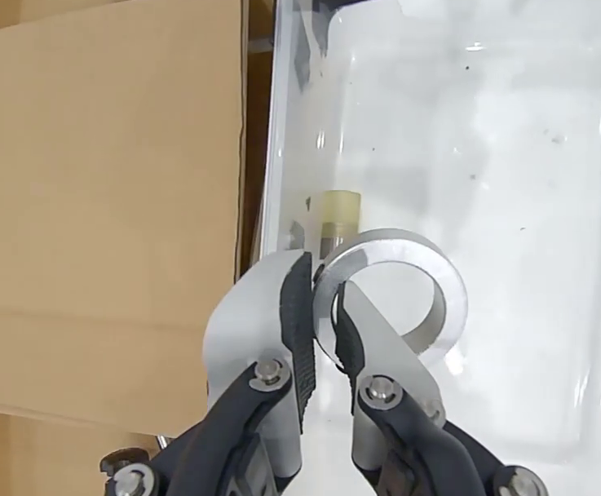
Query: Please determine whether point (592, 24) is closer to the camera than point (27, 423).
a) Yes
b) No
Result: a)
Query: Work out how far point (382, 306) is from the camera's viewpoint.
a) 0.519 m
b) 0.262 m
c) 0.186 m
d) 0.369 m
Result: b)
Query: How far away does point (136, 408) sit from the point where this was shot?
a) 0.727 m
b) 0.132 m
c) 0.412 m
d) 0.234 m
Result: d)
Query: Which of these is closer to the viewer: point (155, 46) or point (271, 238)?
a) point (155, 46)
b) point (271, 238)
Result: b)
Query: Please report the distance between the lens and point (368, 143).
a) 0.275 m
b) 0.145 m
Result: a)
